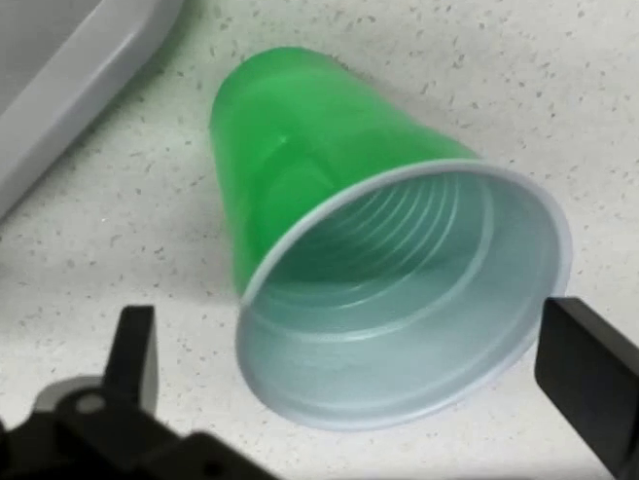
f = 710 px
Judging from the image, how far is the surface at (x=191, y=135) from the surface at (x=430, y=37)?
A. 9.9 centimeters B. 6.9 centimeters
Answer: A
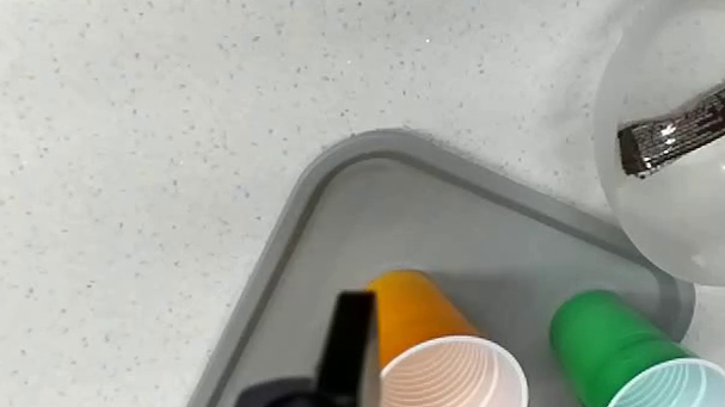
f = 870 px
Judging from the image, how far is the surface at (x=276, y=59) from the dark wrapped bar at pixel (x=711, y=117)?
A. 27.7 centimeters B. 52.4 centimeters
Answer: A
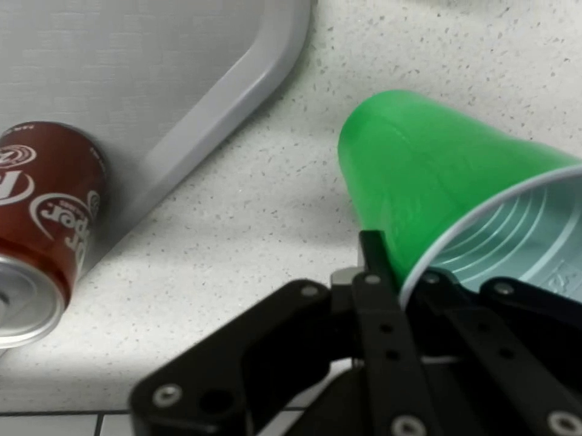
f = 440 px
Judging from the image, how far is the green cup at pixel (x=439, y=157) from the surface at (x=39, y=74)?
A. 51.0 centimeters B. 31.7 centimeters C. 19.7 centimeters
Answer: C
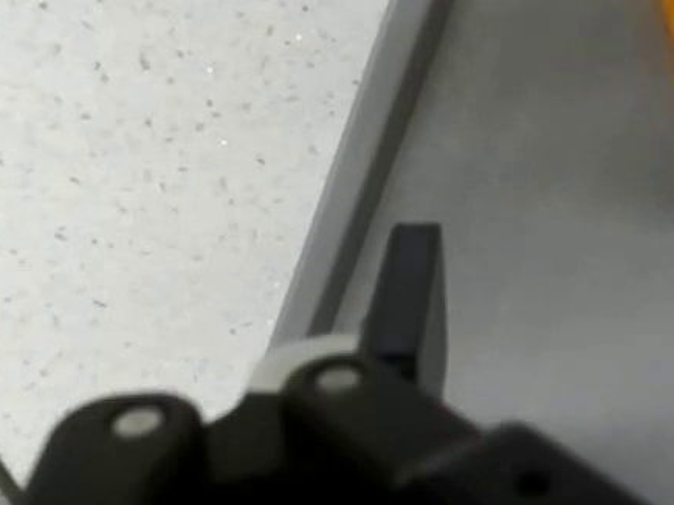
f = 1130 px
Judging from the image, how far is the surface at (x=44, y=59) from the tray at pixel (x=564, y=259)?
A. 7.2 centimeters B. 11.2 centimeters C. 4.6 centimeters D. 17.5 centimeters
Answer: D
